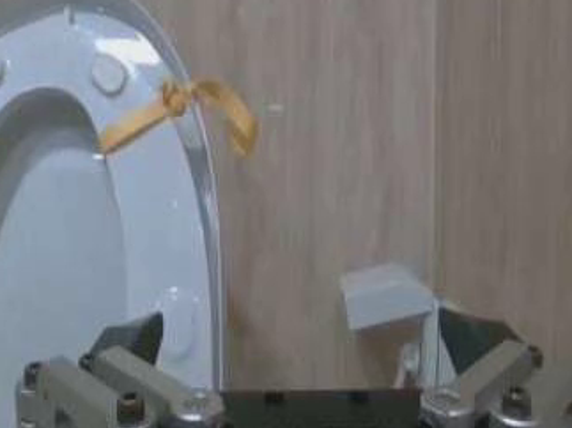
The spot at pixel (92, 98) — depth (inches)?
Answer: 22.6in
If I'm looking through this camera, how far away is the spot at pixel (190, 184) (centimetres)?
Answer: 55.2cm
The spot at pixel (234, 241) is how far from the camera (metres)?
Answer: 0.871m
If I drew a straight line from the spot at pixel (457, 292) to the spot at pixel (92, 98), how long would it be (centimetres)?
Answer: 48.9cm
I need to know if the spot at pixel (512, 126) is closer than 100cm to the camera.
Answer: yes
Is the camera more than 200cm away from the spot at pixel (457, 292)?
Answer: no
